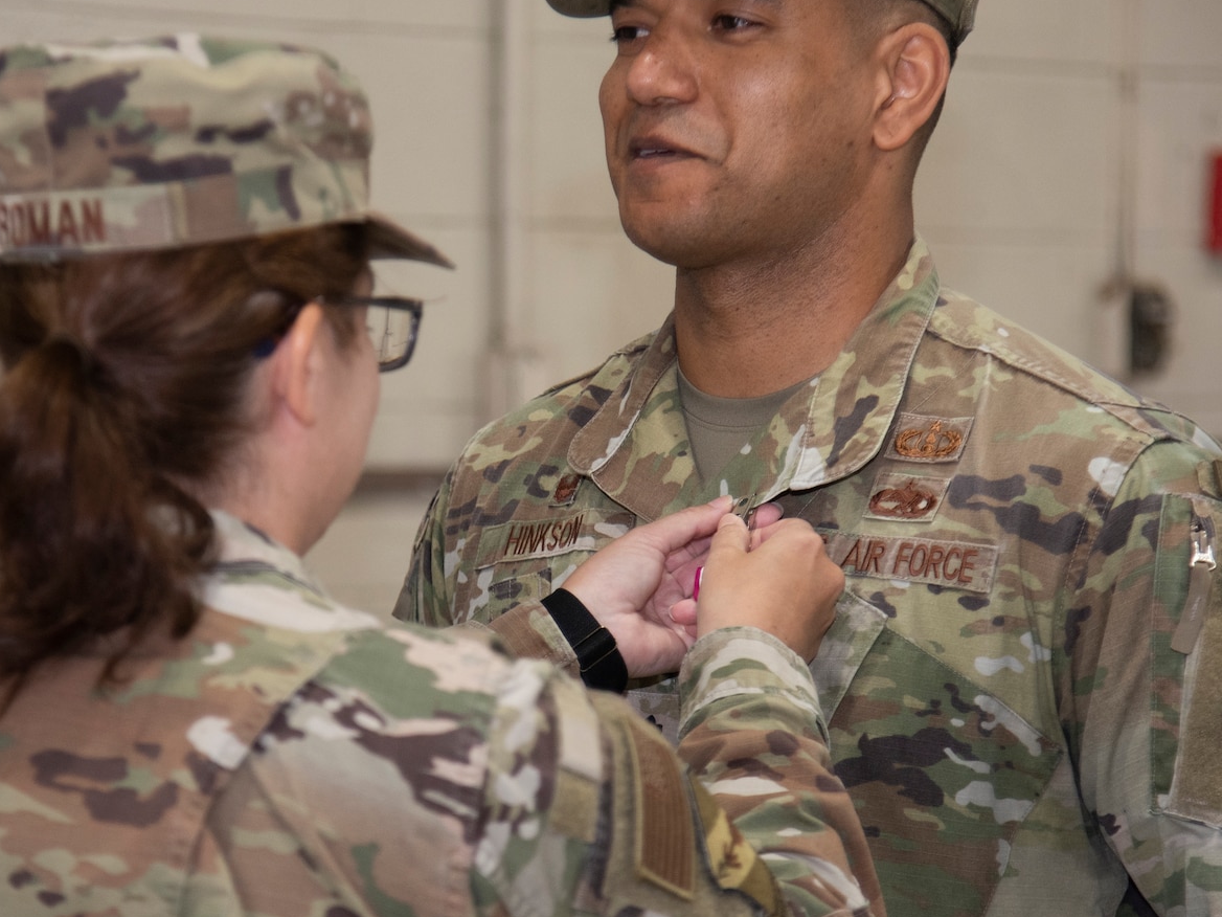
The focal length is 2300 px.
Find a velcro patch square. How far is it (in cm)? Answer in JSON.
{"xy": [661, 812], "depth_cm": 107.7}
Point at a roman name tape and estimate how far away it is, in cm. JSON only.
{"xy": [75, 222], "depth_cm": 109.9}
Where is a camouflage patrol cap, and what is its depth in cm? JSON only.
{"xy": [167, 149], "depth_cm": 109.5}
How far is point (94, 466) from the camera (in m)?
1.070
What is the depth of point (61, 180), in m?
1.106
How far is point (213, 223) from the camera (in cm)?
109.5
